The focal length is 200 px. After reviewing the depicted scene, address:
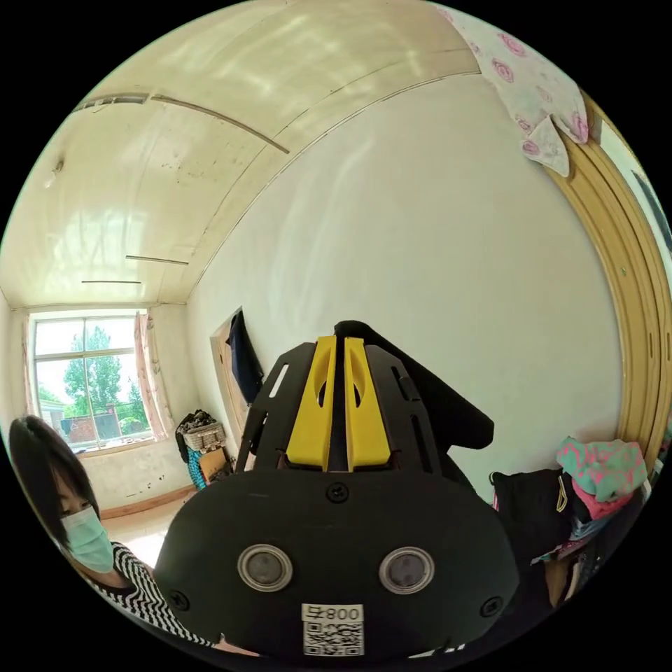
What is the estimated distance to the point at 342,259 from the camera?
44.65 inches

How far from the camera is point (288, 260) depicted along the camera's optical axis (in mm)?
1390

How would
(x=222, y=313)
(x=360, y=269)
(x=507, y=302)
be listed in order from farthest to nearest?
(x=222, y=313) → (x=360, y=269) → (x=507, y=302)

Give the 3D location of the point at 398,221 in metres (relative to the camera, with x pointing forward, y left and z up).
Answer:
(0.922, -0.323, 0.653)

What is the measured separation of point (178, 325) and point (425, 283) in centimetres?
370.3

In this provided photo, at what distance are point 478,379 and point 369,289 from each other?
28.39 inches

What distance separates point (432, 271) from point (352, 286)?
45.4 centimetres

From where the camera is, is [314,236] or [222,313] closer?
[314,236]

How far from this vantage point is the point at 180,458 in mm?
2167

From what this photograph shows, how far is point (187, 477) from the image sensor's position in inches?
83.49

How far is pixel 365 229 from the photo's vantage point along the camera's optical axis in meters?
1.03

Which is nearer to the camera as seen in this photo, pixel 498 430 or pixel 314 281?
pixel 498 430

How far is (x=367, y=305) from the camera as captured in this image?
1067 mm

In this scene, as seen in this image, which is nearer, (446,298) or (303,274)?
(446,298)

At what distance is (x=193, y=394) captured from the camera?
105.48 inches

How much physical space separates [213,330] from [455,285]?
264.0 cm

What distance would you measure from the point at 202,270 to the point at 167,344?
136.9 cm

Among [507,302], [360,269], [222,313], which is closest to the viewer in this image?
[507,302]

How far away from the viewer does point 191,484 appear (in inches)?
83.26

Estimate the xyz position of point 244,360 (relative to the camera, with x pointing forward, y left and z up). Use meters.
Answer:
(1.684, 0.871, -0.167)

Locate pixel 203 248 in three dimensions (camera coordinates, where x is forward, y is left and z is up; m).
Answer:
(1.977, 1.728, 1.191)

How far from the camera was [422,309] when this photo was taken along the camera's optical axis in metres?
0.90

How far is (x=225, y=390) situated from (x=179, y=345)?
1.40m
